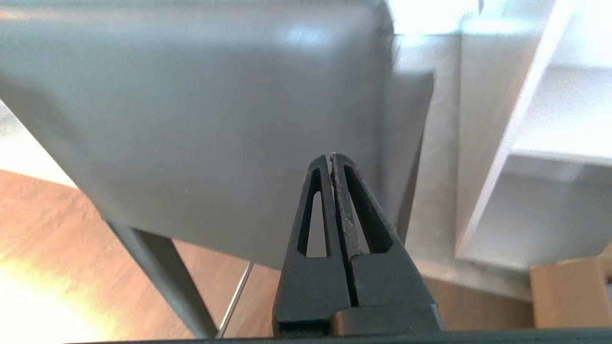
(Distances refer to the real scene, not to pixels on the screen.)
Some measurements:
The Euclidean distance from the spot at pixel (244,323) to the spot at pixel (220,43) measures 81.3 cm.
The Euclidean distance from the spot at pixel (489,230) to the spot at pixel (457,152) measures 47.3 cm.
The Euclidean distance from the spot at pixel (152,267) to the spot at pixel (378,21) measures 52.3 cm.
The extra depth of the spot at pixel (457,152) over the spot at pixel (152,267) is 70.6 cm.
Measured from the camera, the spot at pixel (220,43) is 16.8 cm away.
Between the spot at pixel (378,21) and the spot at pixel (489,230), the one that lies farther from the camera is the spot at pixel (489,230).
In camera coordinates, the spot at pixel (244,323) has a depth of 81.8 cm.
